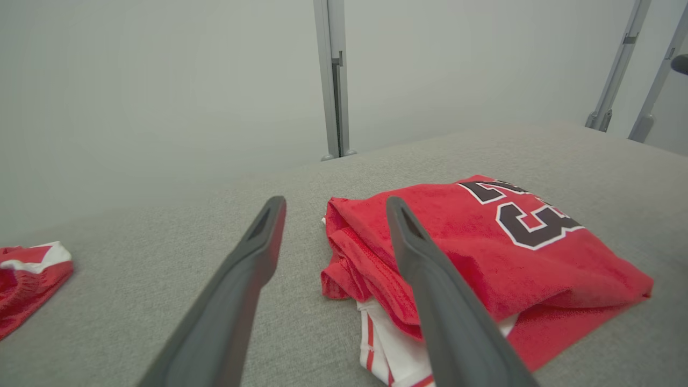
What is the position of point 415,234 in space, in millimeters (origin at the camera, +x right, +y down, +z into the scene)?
(23, 16, 85)

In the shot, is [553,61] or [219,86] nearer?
[219,86]

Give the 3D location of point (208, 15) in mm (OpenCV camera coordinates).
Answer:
(-273, -345, 513)

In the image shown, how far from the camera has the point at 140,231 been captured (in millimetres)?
308

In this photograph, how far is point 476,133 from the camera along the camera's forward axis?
1.623 feet

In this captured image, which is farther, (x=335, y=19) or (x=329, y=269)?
(x=335, y=19)

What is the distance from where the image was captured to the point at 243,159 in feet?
2.220

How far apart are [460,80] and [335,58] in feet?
1.266

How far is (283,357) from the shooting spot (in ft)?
0.558

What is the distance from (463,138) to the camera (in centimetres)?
47.9

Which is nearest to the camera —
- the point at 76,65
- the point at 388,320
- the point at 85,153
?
the point at 388,320

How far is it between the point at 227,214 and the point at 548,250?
324 millimetres

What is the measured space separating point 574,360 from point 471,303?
173 mm

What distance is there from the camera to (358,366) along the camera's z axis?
0.536 ft

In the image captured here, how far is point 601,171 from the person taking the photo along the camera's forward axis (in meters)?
0.336

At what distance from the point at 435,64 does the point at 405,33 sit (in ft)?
0.420

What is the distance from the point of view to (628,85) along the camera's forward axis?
0.977m

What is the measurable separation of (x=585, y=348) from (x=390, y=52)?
0.672 metres

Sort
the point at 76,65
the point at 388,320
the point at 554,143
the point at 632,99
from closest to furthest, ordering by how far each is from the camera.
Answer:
the point at 388,320 < the point at 554,143 < the point at 76,65 < the point at 632,99

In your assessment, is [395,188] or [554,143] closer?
[395,188]

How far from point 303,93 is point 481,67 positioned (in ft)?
1.758

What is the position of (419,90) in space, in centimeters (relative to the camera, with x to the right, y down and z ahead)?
(21.4, -27.2, 74.0)

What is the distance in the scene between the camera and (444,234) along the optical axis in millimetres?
208
